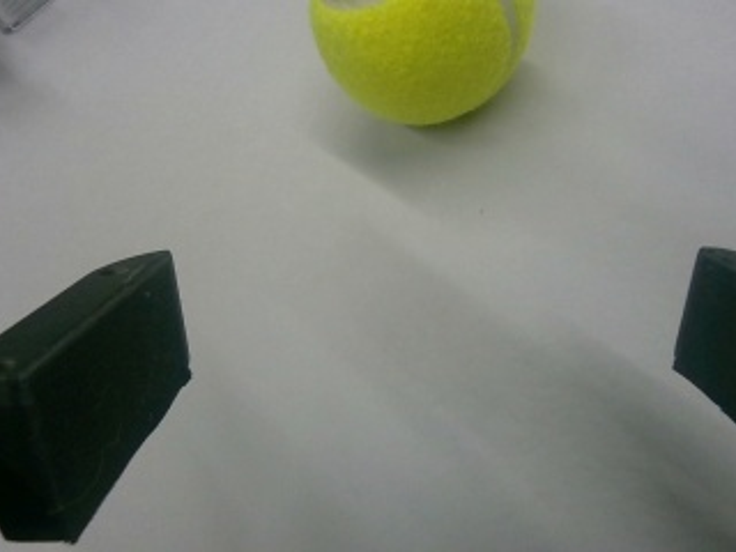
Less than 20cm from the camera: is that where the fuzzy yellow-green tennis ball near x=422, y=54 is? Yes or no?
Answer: yes
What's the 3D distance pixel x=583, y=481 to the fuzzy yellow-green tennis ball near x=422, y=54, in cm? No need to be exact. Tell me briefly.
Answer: The Euclidean distance from pixel x=583, y=481 to the fuzzy yellow-green tennis ball near x=422, y=54 measures 11cm.
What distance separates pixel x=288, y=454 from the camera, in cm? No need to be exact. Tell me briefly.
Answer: Pixel x=288, y=454 appears at a camera distance of 14cm.
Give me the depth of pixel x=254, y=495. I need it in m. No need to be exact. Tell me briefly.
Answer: The camera is separated from pixel x=254, y=495 by 0.13m.
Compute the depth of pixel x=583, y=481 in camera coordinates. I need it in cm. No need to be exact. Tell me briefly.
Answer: The estimated depth of pixel x=583, y=481 from the camera is 11cm.
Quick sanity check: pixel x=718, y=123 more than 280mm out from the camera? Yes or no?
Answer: no
